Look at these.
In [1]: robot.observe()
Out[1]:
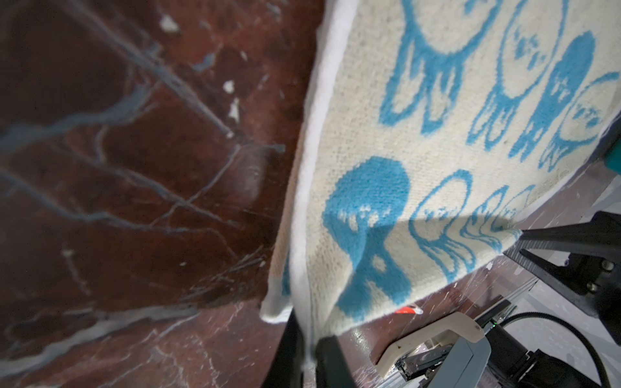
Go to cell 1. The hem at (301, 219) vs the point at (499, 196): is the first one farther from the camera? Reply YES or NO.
NO
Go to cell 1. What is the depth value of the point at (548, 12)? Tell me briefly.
8.5 centimeters, roughly.
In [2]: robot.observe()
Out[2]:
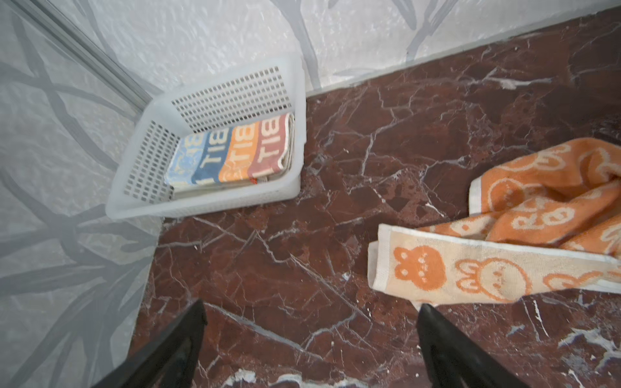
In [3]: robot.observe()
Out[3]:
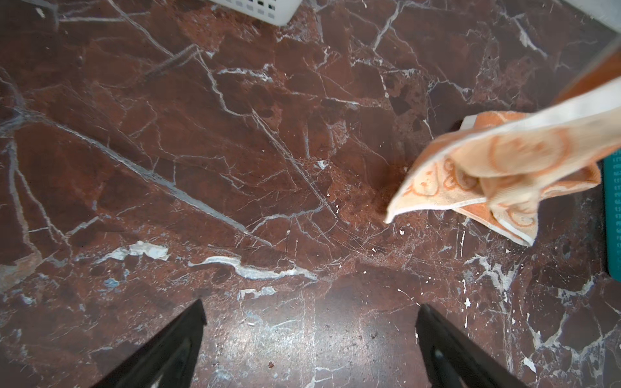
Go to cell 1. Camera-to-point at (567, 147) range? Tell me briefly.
17.4 centimeters, roughly.
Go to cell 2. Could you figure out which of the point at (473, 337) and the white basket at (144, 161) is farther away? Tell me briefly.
the white basket at (144, 161)
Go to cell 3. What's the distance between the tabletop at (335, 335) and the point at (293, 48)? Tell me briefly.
Straight line: 30.0 centimeters.
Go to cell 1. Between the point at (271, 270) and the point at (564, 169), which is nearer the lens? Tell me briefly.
Looks like the point at (271, 270).
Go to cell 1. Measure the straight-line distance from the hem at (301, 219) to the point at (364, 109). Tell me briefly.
Looks like 3.9 centimeters.
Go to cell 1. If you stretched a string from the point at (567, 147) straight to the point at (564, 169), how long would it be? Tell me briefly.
Around 4.1 centimeters.
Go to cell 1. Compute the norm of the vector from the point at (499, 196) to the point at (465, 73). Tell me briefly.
My estimate is 11.6 centimeters.
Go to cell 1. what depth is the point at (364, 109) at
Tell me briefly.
Roughly 6.8 centimeters from the viewpoint.
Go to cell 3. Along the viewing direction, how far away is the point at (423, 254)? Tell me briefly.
I'd say 26.8 centimeters.
